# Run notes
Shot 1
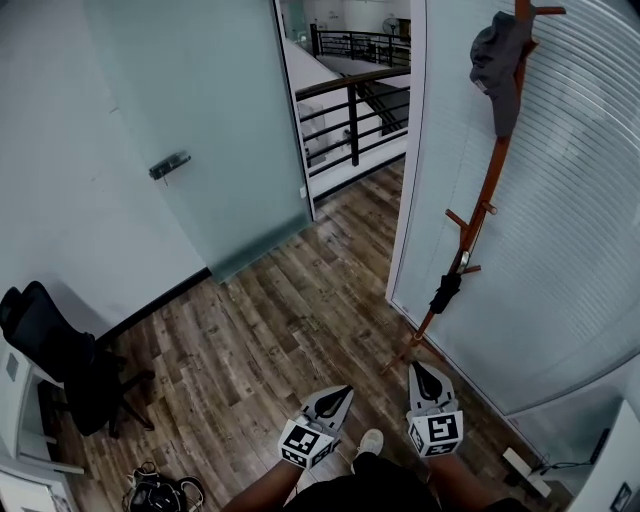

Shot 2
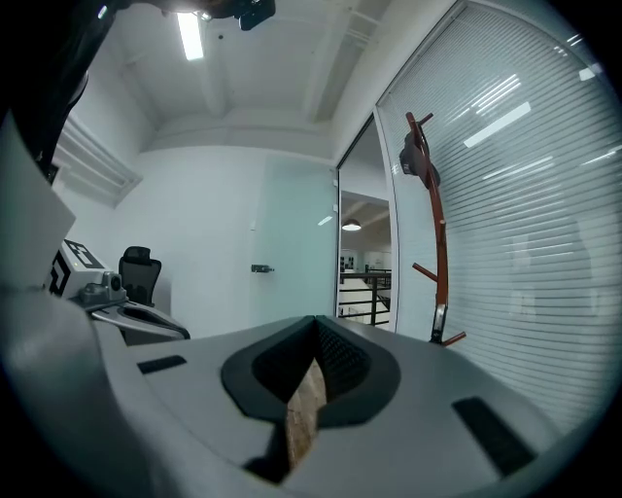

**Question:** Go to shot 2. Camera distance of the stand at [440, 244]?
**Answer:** 1.2 feet

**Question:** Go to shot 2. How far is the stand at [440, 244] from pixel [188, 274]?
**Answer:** 6.2 feet

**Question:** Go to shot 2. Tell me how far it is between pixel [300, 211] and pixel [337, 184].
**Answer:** 2.0 feet

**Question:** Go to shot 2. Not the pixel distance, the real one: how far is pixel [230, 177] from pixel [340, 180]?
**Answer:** 4.3 feet

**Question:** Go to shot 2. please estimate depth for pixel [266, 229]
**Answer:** 4.7 feet

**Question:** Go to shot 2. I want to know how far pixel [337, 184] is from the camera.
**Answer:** 5.6 feet

